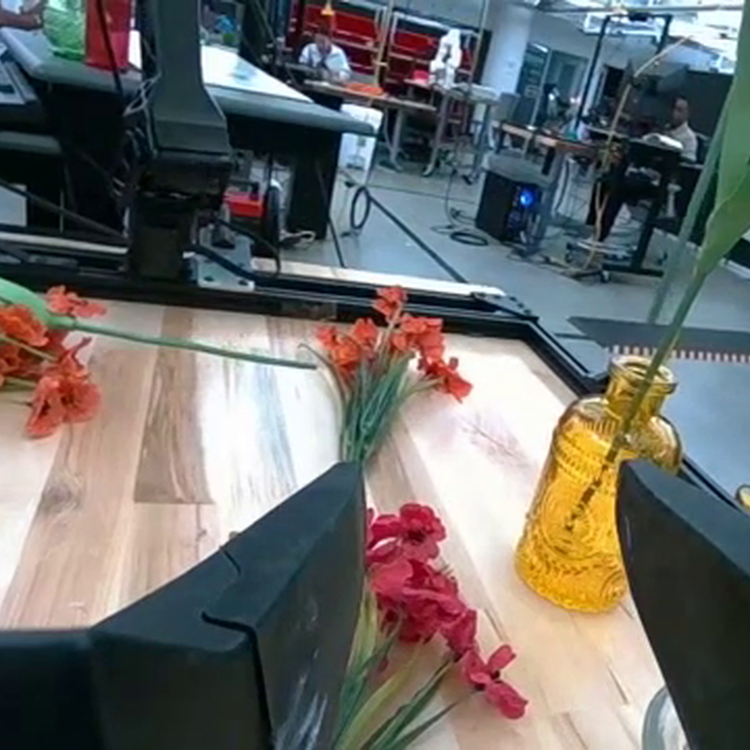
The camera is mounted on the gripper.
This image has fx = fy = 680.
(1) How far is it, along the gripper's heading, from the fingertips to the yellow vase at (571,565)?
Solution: 0.196 m
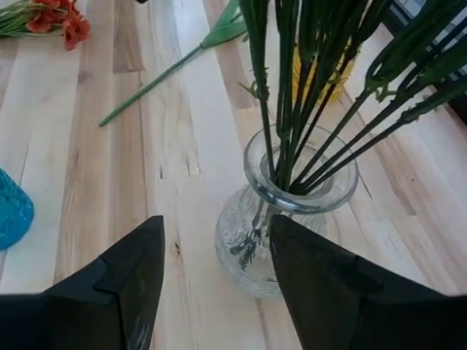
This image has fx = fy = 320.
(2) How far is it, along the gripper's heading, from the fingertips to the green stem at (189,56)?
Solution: 0.331 m
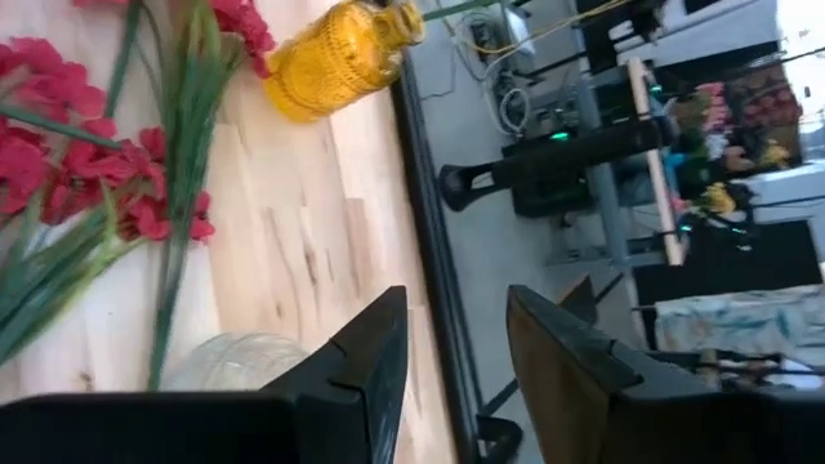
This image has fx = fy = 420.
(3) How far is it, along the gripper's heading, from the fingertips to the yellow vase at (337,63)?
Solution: 0.218 m
